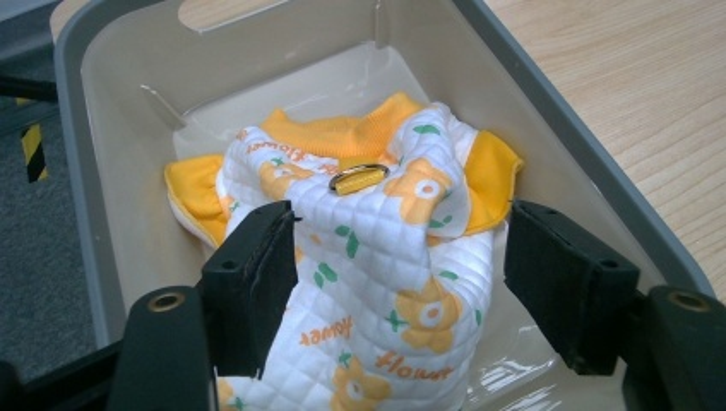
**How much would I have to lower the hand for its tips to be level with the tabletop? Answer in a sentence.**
The drop is 10.9 centimetres.

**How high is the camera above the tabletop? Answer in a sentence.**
The camera is at 21.7 centimetres.

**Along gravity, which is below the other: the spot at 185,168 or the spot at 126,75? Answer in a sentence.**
It's the spot at 185,168.

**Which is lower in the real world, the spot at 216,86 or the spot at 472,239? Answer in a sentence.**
It's the spot at 216,86.

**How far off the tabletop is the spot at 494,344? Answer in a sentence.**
Its height is 0.0 centimetres.

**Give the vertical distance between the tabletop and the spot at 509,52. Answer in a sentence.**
Its height is 8.7 centimetres.

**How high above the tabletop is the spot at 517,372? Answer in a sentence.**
It's 0.0 centimetres up.

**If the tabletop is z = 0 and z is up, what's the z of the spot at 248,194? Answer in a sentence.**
Its height is 3.3 centimetres.

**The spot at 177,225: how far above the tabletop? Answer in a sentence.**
It's 2.7 centimetres up.

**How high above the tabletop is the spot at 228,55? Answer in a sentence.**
It's 3.5 centimetres up.

